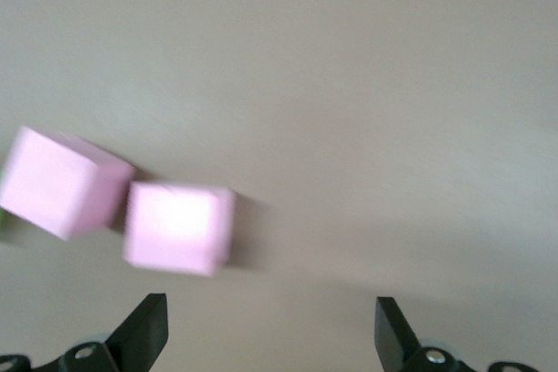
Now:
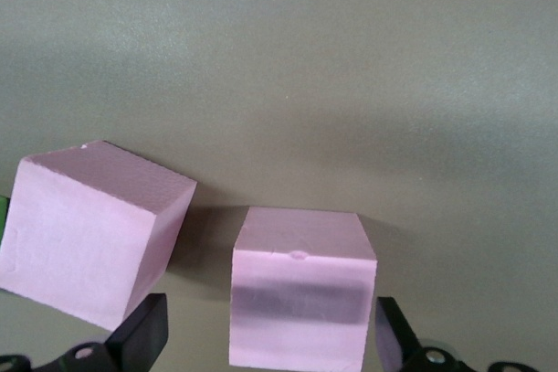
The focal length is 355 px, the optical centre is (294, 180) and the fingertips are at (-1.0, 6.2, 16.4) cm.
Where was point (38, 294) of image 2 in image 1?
[20, 210]
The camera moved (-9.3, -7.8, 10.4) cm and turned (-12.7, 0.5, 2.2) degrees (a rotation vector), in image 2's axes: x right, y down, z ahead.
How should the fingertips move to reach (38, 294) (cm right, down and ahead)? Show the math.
Same point in image 1: (20, 210)
Lens distortion: small
Corrected for the turn = (20, 210) rotated by (12.7, -0.5, -2.2) degrees = (14, 142)
Shift in y = 142 − 294 = -152 px
Pixels from centre = 142 − 180 = -38 px
Depth = (focal length × move down − pixels from centre × move ahead) / shift = (355 × (-7.8) − (-38) × 10.4) / (-152) = (-2769 − (-395.2)) / (-152) = -2373.8 / (-152) = 15.6 cm
Right of the camera = (x − centre x) × depth / focal length = (38 − 294) × 15.6 / 355 = -11.2 cm
Down from the camera = (y − centre y) × depth / focal length = (294 − 180) × 15.6 / 355 = 5.0 cm
From the fingertips = (right, down, depth) − fingertips = (-11.2, 5.0, 15.6) − (-1.0, 6.2, 16.4) = (-10.2, -1.2, -0.8) cm
If I closed now, would that point be between the fingertips? no
